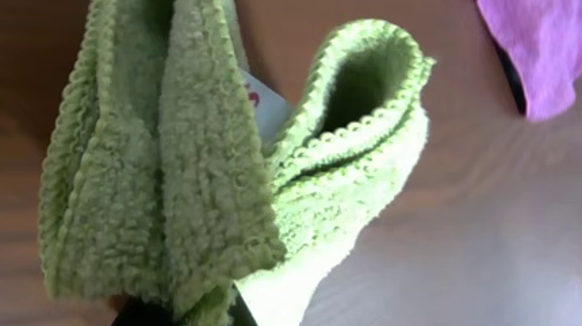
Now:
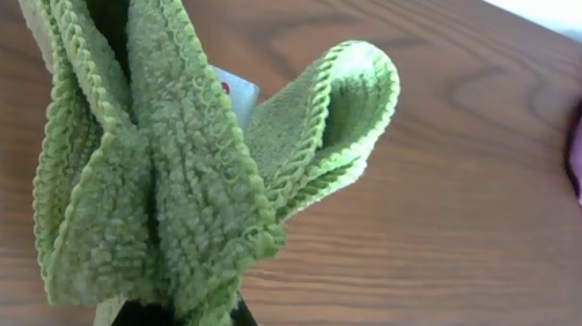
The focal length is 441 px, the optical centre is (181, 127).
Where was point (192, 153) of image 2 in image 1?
moved
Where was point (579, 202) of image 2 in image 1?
[476, 2]
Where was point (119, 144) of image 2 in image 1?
moved
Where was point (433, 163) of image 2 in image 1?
out of view
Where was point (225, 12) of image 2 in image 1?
out of view
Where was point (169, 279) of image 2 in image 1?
on the gripper
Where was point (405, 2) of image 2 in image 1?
out of view
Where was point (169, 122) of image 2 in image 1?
moved
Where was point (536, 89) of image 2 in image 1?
out of view
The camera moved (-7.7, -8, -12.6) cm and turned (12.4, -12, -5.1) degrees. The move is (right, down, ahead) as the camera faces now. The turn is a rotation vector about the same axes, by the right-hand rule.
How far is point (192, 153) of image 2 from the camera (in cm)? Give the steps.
Same point in image 1: it moved, so can't triangulate
Estimated depth: about 7.0 cm
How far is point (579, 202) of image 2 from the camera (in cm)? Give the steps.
Same point in image 1: (476, 2)
Lens distortion: too large to triangulate
Estimated depth: about 45.4 cm
